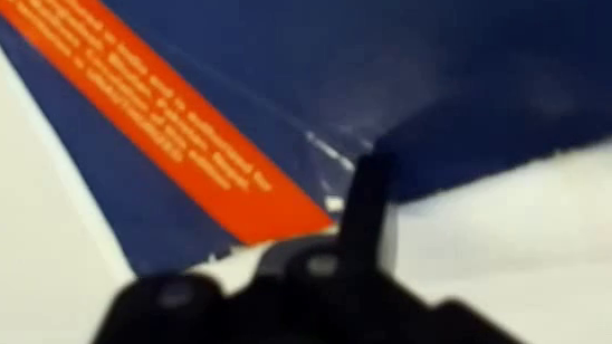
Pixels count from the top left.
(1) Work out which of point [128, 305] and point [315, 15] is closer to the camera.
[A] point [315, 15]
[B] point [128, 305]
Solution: [B]
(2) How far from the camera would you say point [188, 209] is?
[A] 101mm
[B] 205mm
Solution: [B]
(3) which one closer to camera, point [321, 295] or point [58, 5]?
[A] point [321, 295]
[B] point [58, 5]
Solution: [A]
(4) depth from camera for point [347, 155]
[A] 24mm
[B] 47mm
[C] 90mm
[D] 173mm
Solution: [D]
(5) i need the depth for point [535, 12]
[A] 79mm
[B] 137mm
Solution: [B]
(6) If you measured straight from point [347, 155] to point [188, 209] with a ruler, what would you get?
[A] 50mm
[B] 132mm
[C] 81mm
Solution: [A]
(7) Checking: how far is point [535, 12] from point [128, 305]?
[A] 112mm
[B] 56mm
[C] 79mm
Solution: [C]
